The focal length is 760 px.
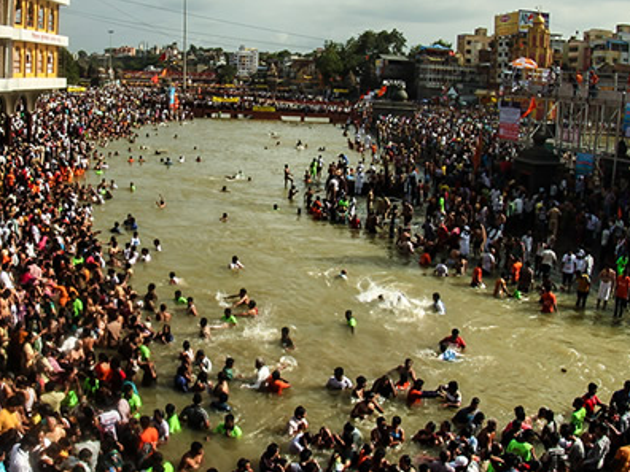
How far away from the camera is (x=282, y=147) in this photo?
5781 centimetres

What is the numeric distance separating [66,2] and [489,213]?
94.8ft

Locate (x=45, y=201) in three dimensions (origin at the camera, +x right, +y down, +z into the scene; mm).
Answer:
(-9245, -1177, 24838)

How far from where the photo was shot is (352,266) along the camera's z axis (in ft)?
80.3

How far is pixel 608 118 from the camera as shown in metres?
37.8

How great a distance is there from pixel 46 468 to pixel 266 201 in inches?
1002

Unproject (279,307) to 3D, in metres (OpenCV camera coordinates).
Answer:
(-0.99, 1.83, 19.94)

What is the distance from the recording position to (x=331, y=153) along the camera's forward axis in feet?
183

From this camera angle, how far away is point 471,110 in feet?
263

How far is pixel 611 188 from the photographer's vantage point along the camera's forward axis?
94.5 ft

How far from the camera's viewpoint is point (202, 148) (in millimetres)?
53472

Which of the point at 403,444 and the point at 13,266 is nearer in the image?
the point at 403,444

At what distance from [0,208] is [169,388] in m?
10.5

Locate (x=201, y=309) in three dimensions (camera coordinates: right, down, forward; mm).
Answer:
(-2907, 1847, 19136)

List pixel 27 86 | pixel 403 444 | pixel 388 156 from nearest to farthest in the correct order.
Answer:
pixel 403 444 → pixel 27 86 → pixel 388 156

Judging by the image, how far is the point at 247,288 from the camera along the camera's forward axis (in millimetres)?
21384

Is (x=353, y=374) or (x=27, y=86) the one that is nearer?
(x=353, y=374)

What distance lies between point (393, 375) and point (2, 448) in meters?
8.70

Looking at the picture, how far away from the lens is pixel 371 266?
24.6 metres

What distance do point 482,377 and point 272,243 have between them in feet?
37.9

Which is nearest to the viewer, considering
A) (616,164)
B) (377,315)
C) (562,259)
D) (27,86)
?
(377,315)

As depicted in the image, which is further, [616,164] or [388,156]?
[388,156]

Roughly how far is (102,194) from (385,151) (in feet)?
69.3
